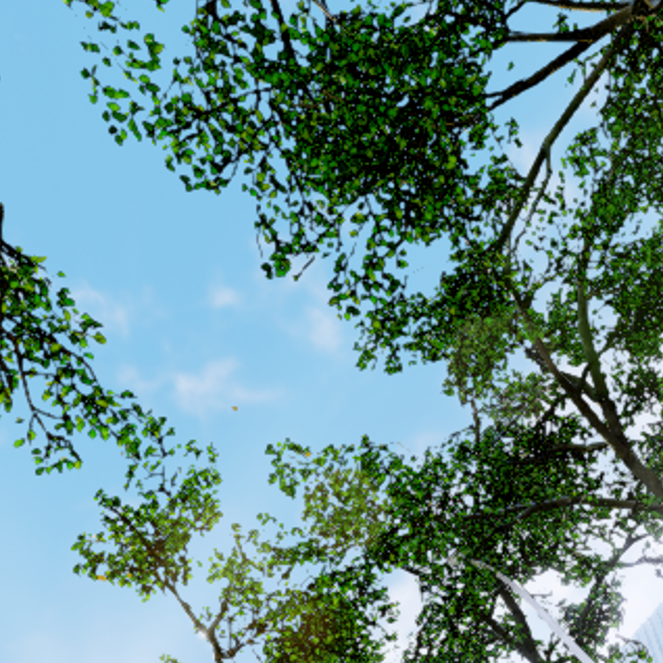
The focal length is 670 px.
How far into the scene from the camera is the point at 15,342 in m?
7.40

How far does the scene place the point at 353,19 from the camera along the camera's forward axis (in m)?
11.2

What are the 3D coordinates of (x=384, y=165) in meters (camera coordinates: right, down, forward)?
(0.54, -1.46, 6.56)

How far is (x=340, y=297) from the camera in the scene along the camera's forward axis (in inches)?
268

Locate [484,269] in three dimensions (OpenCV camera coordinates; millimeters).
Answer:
(2481, -887, 10692)

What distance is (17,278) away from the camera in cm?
750

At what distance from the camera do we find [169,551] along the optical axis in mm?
15456

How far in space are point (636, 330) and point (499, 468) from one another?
477 cm

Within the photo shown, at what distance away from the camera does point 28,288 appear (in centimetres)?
754

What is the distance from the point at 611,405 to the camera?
16.2 metres

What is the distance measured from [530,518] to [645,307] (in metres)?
5.99

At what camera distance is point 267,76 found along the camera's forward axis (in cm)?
631

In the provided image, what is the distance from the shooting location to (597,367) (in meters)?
16.4

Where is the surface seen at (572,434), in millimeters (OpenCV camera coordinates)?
(7058, 3066, 18518)
